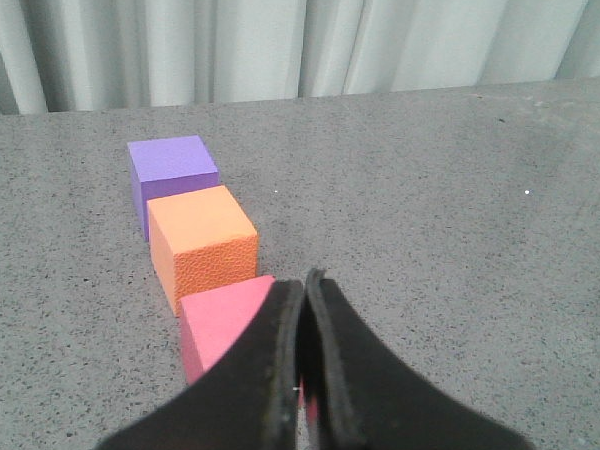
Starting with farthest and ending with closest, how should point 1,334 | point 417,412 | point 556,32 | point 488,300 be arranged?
point 556,32, point 488,300, point 1,334, point 417,412

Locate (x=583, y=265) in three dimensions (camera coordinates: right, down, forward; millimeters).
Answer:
(254, 36, 445)

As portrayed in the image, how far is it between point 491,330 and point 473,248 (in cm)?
9.4

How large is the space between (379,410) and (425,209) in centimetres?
43.5

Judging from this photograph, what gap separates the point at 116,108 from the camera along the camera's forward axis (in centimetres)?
60.8

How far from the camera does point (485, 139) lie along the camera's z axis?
62.2cm

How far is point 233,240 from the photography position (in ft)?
1.085

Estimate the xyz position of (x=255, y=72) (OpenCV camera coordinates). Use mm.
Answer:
(-57, -196, 621)

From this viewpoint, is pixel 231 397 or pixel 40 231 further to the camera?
pixel 40 231

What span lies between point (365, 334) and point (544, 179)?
0.541m

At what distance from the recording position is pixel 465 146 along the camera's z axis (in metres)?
0.601

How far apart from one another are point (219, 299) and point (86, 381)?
0.322 feet

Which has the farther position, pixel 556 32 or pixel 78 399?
pixel 556 32

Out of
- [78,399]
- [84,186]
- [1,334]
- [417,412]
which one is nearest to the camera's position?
[417,412]

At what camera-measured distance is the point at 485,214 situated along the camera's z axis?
0.491 meters

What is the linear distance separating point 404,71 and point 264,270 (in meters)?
0.459

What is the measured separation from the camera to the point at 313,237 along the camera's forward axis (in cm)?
43.3

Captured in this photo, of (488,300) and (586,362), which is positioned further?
(488,300)

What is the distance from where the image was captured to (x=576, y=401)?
333mm

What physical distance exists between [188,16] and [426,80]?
1.230 feet

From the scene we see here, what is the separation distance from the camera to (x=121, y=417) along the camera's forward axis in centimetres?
29.0

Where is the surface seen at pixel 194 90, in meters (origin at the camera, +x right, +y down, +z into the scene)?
(-0.134, -0.171, 0.617)

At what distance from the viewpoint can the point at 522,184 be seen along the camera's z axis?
544 mm
